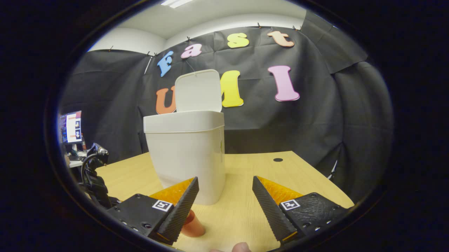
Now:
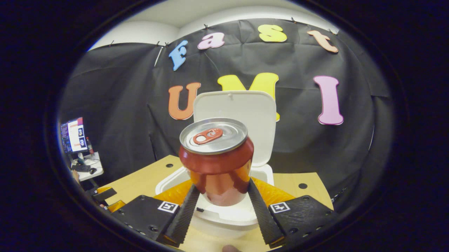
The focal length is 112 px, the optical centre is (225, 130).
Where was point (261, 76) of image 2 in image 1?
[227, 73]
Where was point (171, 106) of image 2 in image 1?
[158, 105]
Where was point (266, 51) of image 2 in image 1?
[232, 55]
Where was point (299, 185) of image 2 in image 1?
[274, 159]
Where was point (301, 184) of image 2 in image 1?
[276, 159]
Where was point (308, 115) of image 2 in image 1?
[266, 96]
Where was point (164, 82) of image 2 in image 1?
[152, 86]
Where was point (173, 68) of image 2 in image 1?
[161, 75]
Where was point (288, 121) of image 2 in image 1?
[250, 103]
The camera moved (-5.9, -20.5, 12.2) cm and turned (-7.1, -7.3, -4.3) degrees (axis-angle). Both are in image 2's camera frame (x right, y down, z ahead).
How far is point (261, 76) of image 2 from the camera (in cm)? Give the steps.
Match in image 1: (227, 73)
Lens distortion: too large to triangulate
Depth ≈ 51.2 cm
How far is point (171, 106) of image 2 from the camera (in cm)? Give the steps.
Match in image 1: (158, 105)
Lens distortion: too large to triangulate
Depth ≈ 78.4 cm
